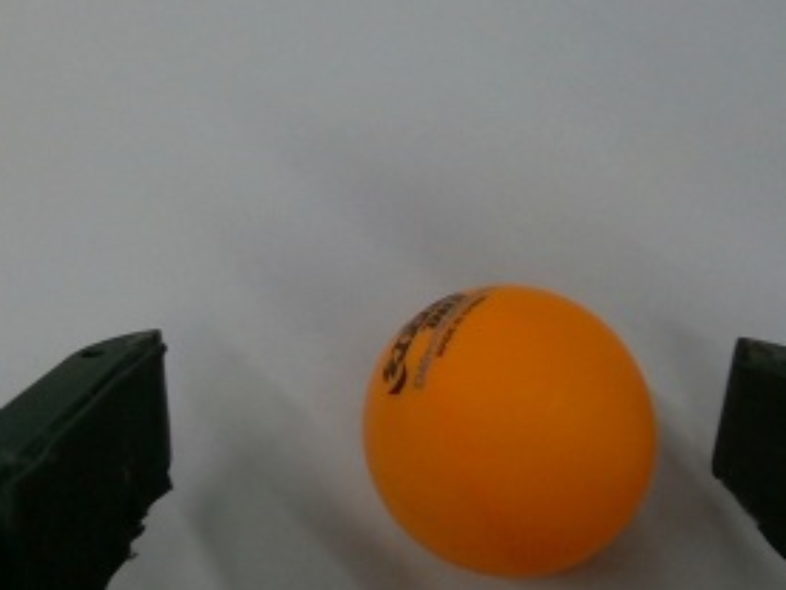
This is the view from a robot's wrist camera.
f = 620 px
More than 2 centimetres wide: is that true of the ball? -> Yes
